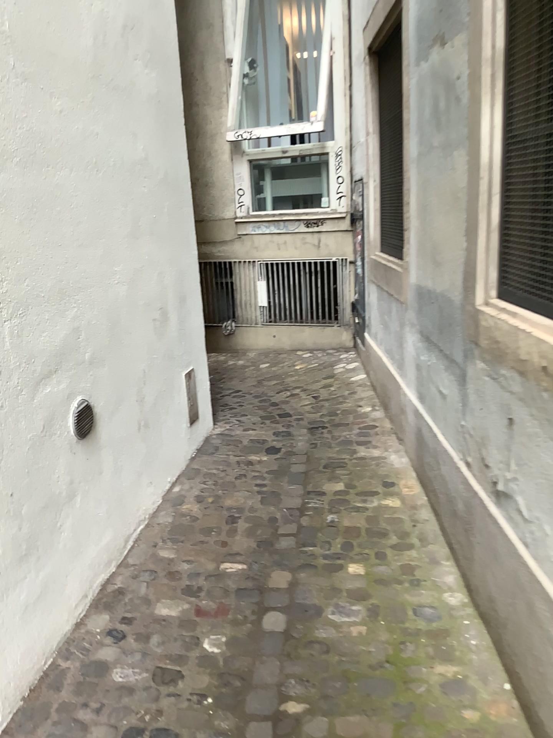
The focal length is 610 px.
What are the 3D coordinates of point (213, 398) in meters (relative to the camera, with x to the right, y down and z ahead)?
(-0.45, 0.26, 4.39)

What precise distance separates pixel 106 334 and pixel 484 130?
1.55 meters

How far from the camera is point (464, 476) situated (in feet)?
7.26

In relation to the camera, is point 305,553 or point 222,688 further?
point 305,553

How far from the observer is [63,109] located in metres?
2.15

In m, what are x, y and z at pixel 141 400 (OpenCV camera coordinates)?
(-0.61, 0.18, 2.76)

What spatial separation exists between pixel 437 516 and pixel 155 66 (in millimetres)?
2463

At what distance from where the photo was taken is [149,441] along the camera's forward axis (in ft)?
9.36

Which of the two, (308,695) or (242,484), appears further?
(242,484)

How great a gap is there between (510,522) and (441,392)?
2.60ft

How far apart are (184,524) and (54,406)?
3.15 feet

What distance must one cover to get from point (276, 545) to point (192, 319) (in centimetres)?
143

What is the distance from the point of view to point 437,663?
75.7 inches

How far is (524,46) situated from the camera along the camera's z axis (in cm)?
174

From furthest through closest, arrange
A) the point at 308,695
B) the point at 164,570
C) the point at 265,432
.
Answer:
the point at 265,432 > the point at 164,570 > the point at 308,695

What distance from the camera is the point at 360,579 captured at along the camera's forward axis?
7.68 feet

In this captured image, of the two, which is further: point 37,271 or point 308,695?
point 37,271

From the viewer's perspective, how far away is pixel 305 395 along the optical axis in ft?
14.2

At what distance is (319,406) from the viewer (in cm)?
407

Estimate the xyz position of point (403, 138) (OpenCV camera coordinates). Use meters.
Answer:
(0.61, -1.05, 2.90)

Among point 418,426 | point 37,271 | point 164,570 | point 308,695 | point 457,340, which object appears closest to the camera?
point 308,695

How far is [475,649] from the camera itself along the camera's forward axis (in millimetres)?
1958

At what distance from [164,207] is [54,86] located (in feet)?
3.25
